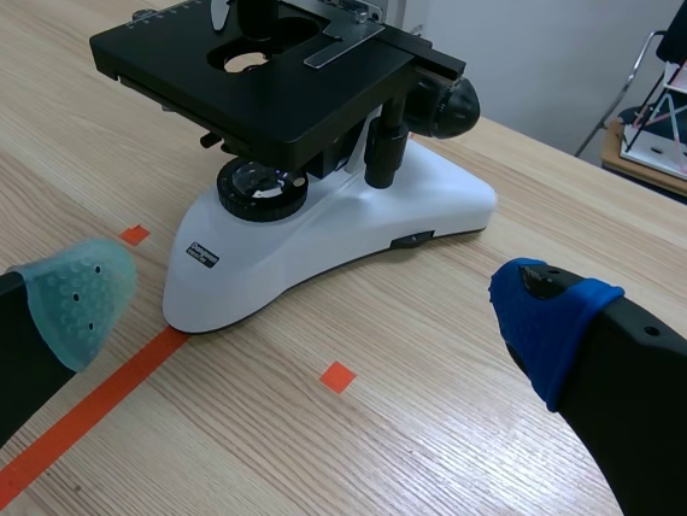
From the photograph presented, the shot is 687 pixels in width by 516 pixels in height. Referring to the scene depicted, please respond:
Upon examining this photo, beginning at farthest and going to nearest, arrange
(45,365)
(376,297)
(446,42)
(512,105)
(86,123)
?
(512,105) → (446,42) → (86,123) → (376,297) → (45,365)

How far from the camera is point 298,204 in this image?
1.100 ft

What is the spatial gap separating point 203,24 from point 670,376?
11.10 inches

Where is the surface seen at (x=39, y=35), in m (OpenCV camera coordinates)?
(-0.391, -0.286, 0.605)

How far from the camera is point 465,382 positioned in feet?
1.141

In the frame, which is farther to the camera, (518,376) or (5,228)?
(5,228)

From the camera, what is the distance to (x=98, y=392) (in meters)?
0.314

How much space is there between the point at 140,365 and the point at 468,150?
1.334ft

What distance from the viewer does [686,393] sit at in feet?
0.216

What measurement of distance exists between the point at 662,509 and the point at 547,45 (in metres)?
1.450

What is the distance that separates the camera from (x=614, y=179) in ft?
1.742

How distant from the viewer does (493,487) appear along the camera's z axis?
11.84 inches

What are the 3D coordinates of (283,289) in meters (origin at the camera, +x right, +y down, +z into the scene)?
(-0.045, 0.024, 0.357)

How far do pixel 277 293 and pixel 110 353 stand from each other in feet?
0.412

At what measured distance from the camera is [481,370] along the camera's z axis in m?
0.355

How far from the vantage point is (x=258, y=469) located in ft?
0.963

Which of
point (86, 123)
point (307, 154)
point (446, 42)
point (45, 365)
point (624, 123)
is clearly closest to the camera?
point (45, 365)

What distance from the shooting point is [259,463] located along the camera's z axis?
0.296 m

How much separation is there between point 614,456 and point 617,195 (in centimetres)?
50.9

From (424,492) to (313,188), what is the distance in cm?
22.1

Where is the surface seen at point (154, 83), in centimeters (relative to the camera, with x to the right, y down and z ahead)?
(-9.4, -8.7, 23.4)

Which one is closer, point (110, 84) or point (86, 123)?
point (86, 123)

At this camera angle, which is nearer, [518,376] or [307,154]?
[307,154]
